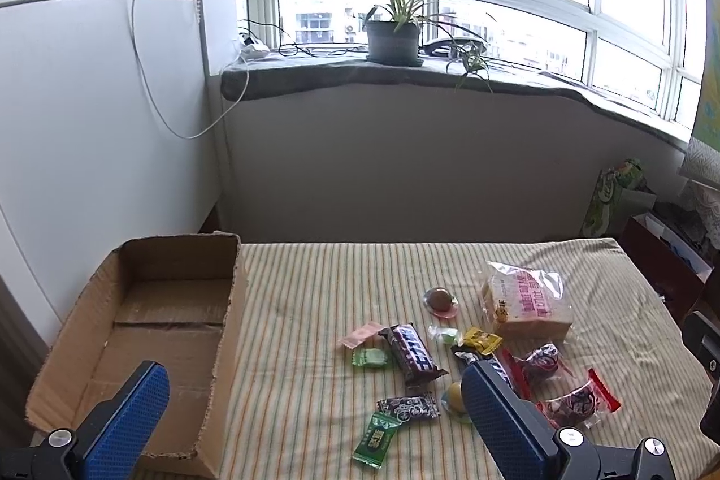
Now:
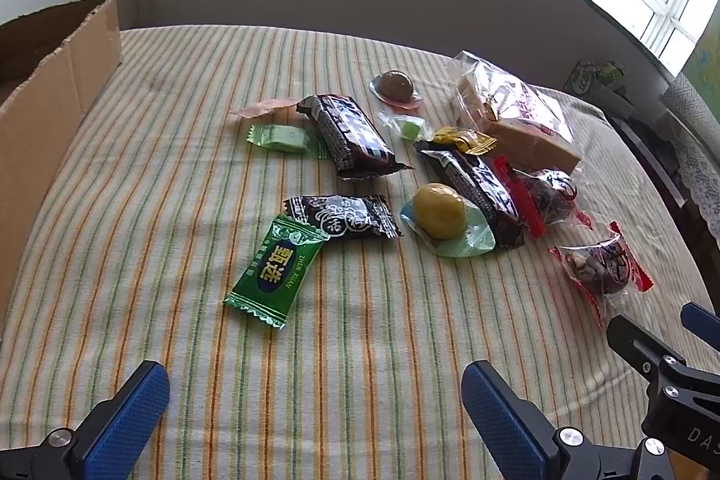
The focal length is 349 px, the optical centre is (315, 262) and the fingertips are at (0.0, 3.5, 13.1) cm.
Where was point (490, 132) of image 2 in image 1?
[500, 330]
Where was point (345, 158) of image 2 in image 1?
[408, 374]
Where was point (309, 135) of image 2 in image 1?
[387, 354]
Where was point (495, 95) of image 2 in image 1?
[505, 299]
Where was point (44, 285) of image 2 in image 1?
[245, 451]
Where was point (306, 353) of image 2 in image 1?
[391, 479]
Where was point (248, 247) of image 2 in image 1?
[360, 430]
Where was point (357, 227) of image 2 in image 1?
[416, 415]
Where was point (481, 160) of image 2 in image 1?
[493, 354]
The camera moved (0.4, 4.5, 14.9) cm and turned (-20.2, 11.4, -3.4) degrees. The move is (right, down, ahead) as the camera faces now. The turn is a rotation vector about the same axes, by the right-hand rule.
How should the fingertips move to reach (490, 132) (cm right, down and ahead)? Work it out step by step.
Same point in image 1: (500, 330)
Lens distortion: too large to triangulate
Estimated depth ~ 19.7 cm
Right of the camera ~ 11.5 cm
Down from the camera ~ -8.6 cm
From the fingertips = (right, down, depth) - fingertips = (11.5, -8.6, 19.7) - (0.0, 3.5, 13.1) = (11.5, -12.1, 6.6) cm
If I closed now, would that point be between the fingertips? no
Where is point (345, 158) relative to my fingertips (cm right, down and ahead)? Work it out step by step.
Same point in image 1: (408, 374)
Lens distortion: too large to triangulate
Estimated depth ~ 16.5 cm
Right of the camera ~ 1.4 cm
Down from the camera ~ -5.1 cm
From the fingertips = (right, down, depth) - fingertips = (1.4, -5.1, 16.5) - (0.0, 3.5, 13.1) = (1.4, -8.6, 3.4) cm
If I closed now, would that point be between the fingertips? no
